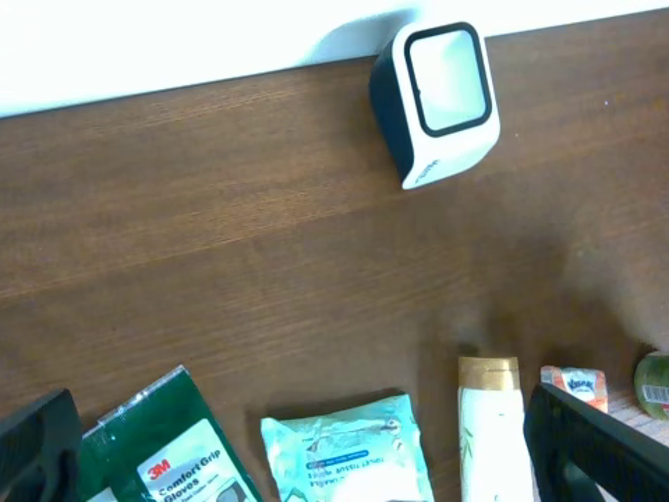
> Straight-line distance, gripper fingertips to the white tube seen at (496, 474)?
0.334 metres
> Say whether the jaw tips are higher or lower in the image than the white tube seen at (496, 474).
higher
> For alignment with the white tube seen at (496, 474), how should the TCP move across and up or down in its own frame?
0.152 metres right / 0.243 metres down
